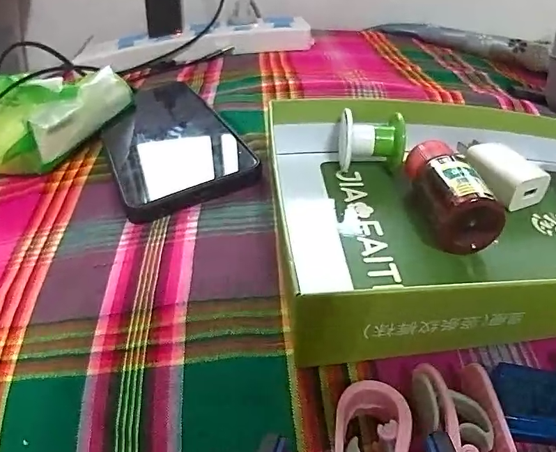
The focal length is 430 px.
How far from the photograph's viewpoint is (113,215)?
21.8 cm

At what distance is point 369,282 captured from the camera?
0.546 ft

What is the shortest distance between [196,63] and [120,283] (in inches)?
12.01

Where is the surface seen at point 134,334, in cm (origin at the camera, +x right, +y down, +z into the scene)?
(-5.6, 3.9, 15.5)

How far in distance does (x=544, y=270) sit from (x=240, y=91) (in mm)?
252

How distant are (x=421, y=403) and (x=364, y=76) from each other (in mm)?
325

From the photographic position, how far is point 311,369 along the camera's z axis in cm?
13.9

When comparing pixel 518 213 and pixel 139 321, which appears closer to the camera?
pixel 139 321

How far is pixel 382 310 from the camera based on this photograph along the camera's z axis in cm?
12.2

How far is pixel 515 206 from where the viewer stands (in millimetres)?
207

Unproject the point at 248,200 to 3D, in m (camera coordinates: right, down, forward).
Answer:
(-0.015, -0.013, 0.217)

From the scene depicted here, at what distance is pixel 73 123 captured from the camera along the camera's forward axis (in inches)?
9.82

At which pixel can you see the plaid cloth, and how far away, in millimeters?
(75, 383), 140 millimeters

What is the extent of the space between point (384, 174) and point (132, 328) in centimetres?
15.2

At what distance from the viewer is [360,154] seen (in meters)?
0.22

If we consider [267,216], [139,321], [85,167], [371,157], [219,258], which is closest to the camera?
[139,321]

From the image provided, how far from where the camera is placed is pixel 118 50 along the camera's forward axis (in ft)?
1.35

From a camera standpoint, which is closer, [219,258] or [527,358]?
[527,358]
